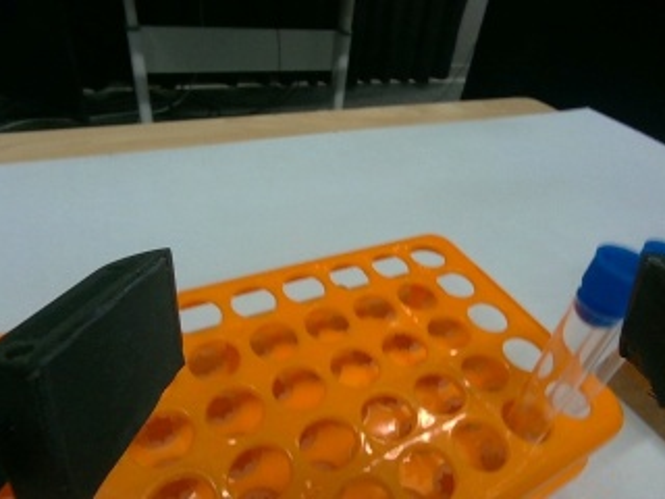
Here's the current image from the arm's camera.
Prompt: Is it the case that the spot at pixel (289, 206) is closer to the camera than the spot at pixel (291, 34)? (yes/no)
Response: yes

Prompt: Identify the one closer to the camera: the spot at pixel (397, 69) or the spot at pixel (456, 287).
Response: the spot at pixel (456, 287)

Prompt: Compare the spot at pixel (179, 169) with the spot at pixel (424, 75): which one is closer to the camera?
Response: the spot at pixel (179, 169)

